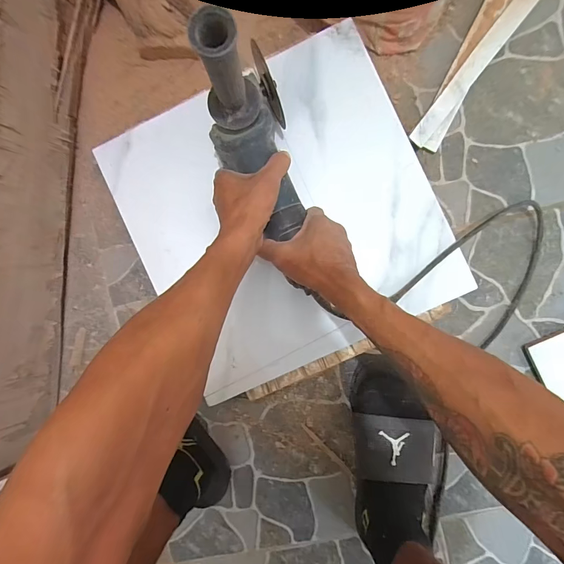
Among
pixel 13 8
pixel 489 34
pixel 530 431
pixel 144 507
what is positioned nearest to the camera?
pixel 144 507

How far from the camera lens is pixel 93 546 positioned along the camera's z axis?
0.506 ft

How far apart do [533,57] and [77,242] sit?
71.2 cm

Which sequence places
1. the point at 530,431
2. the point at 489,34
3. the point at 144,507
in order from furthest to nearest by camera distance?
the point at 489,34 > the point at 530,431 > the point at 144,507

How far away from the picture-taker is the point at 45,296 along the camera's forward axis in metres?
0.48

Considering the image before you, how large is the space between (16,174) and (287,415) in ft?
1.57

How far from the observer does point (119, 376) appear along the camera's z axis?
0.645ft

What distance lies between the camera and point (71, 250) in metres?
0.52

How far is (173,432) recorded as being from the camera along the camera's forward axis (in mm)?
215

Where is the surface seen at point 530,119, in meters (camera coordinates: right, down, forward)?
(0.346, -0.225, 0.468)

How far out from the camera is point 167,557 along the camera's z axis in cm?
51.4

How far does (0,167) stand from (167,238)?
20.0 cm

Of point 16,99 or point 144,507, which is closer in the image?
point 144,507

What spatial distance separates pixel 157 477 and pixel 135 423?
40 mm

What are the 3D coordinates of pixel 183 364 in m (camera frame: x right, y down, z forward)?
(-0.067, 0.056, 0.230)

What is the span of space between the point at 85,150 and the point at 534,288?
2.248 feet

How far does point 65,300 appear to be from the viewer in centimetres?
51.0

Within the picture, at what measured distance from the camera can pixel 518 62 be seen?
462mm

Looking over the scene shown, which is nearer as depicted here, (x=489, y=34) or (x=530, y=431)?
(x=530, y=431)

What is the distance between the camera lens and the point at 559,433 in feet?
0.67

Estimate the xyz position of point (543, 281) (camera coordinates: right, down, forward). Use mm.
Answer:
(366, -1, 471)

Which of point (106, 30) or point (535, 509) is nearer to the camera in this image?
point (535, 509)

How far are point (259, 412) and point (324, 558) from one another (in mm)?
238
